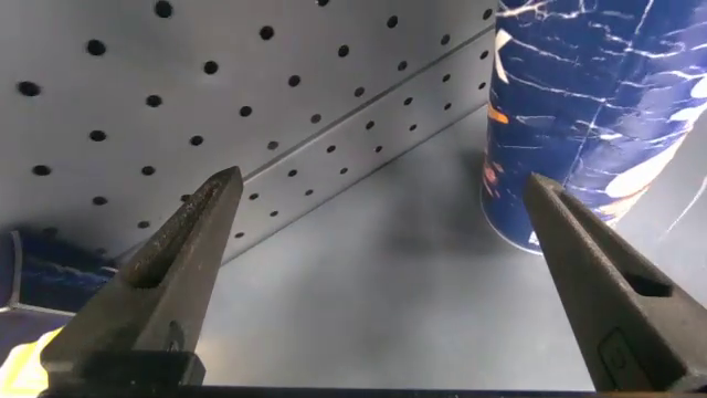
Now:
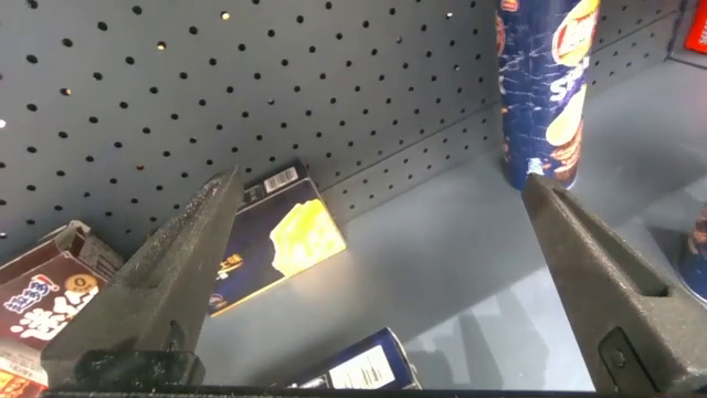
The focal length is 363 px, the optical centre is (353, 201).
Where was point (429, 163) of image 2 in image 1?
[346, 163]
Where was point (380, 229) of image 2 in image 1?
[261, 295]
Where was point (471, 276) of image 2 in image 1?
out of view
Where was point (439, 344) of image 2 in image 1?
out of view
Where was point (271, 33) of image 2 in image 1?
out of view
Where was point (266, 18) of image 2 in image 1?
out of view
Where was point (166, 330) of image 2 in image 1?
on the gripper
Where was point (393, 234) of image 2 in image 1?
[283, 311]
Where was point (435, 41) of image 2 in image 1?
out of view
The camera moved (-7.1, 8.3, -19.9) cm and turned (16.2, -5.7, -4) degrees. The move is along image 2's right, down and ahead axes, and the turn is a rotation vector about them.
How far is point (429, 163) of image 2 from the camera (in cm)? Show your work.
Match in image 1: (346, 163)
Lens distortion: small
Corrected for the turn = (346, 163) rotated by (-16.2, 5.7, 4) degrees = (382, 267)
Parallax in y = 267 - 163 = 104 px
Pixels from centre = 267 - 201 = 66 px
Depth = (focal length · move down - pixels from centre · move ahead) / parallax = (363 · 8.3 - 66 · (-19.9)) / 104 = (3012.9 - (-1313.4)) / 104 = 4326.3 / 104 = 41.6 cm
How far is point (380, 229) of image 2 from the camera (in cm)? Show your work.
Match in image 1: (261, 295)
Lens distortion: small
Corrected for the turn = (261, 295) rotated by (-16.2, 5.7, 4) degrees = (279, 406)
Parallax in y = 406 - 229 = 177 px
Pixels from centre = 406 - 201 = 205 px
Depth = (focal length · move down - pixels from centre · move ahead) / parallax = (363 · 8.3 - 205 · (-19.9)) / 177 = (3012.9 - (-4079.5)) / 177 = 7092.4 / 177 = 40.1 cm
